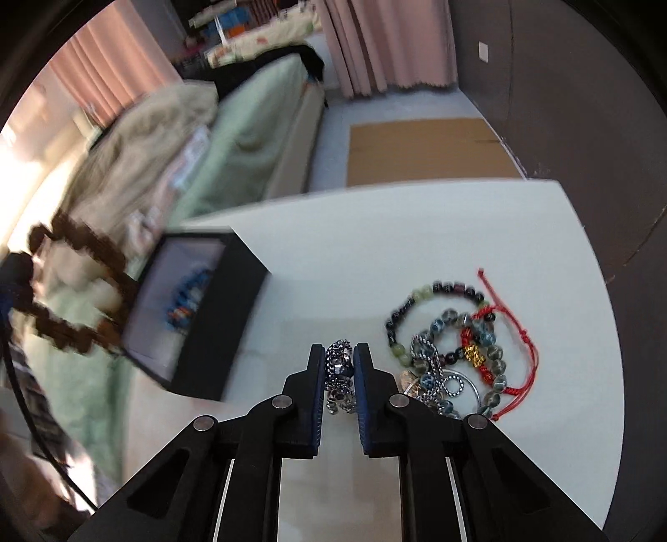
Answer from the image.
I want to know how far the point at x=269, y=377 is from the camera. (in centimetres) ~17.6 centimetres
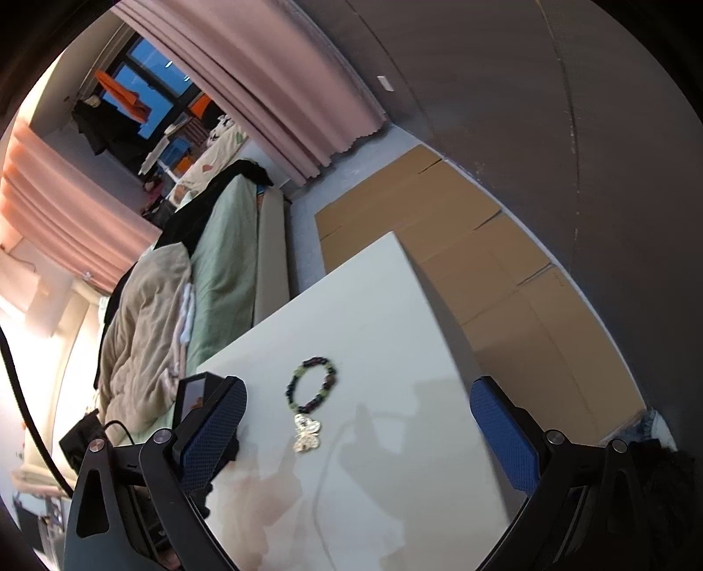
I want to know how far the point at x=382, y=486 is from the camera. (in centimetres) ~18.5 centimetres
